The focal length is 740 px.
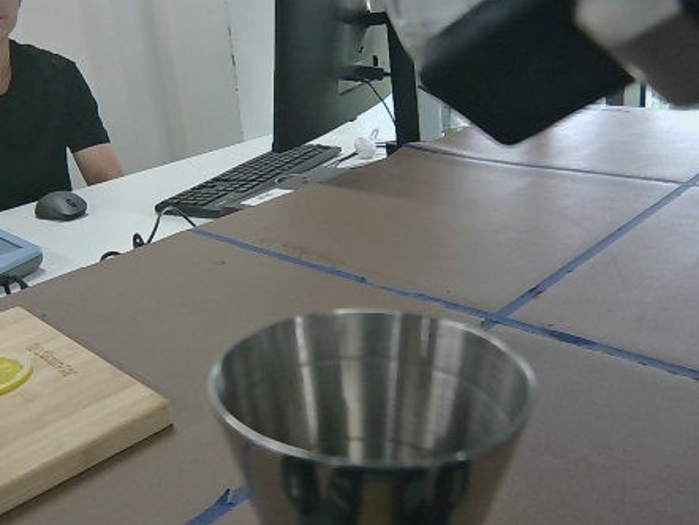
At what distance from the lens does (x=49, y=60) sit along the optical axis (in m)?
1.544

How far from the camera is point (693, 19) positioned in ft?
0.271

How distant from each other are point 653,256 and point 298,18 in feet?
1.815

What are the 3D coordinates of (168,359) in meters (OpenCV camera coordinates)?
(-0.135, 0.073, 0.547)

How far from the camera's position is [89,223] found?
123.0 cm

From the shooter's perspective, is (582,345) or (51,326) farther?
(51,326)

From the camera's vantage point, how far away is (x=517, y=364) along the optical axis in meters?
0.124

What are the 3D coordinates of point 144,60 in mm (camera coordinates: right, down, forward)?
(-743, -732, 2599)

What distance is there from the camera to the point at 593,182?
2.881ft

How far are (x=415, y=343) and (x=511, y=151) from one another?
95.9cm

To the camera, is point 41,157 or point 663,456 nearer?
point 663,456

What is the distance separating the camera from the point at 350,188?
3.074 ft

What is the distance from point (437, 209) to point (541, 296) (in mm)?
246

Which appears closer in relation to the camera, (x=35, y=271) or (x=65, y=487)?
(x=65, y=487)

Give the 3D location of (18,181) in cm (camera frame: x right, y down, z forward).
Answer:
(-69.6, -17.0, 150.1)

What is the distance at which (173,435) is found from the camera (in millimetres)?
456

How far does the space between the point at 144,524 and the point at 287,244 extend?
410 mm

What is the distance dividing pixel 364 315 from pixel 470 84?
0.152 ft

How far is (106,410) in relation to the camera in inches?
17.90

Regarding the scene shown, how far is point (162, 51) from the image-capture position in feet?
8.305

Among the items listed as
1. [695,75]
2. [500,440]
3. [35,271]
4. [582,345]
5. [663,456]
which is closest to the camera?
[695,75]

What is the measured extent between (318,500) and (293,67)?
36.53 inches

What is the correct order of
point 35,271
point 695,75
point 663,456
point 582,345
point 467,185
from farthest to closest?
1. point 35,271
2. point 467,185
3. point 582,345
4. point 663,456
5. point 695,75
